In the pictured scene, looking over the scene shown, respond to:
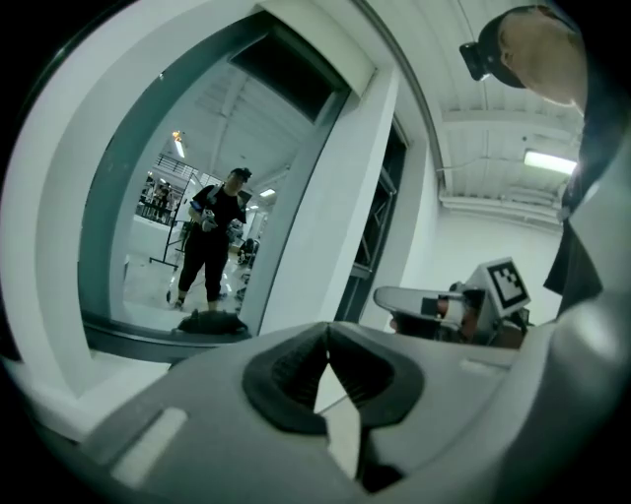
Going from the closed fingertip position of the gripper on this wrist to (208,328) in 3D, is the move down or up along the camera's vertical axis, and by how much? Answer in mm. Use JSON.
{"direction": "down", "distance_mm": 339}

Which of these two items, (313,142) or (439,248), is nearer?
(313,142)

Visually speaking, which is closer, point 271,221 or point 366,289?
point 271,221

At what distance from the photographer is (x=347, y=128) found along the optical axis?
0.621 metres

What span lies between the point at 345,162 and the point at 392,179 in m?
0.908

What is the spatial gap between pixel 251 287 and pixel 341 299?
0.754 meters

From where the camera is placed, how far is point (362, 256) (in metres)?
1.210

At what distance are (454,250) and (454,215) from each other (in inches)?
22.72

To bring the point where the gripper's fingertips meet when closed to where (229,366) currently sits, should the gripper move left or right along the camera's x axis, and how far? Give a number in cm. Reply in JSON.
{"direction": "left", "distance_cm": 4.9}

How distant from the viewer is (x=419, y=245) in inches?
46.61

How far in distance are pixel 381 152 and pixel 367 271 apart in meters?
0.814

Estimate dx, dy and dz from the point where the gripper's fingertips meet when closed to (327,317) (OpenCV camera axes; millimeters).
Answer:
(21, 178, 374)

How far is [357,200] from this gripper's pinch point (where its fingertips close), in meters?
0.450

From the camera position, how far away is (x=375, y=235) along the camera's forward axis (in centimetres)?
118.1

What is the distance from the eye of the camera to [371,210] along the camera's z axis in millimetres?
1243

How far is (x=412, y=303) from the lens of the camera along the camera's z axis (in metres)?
0.141

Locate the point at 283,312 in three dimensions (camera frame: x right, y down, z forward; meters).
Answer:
(-0.147, 0.256, 0.575)

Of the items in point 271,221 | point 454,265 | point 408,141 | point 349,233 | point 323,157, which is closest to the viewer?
point 349,233

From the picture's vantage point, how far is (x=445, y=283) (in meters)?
1.741

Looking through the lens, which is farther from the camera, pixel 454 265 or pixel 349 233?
pixel 454 265

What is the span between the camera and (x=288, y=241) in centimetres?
67.9

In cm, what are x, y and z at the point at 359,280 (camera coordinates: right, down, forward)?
(33.3, 24.6, 119.5)

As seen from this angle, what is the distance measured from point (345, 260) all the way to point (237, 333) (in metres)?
0.715

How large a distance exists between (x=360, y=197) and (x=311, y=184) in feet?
0.995

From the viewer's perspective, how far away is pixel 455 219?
1.808 m

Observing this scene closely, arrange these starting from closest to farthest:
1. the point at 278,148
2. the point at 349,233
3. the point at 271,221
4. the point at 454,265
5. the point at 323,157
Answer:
the point at 349,233
the point at 323,157
the point at 271,221
the point at 454,265
the point at 278,148

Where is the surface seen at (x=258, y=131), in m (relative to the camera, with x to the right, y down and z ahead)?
(-1.001, -1.980, 1.966)
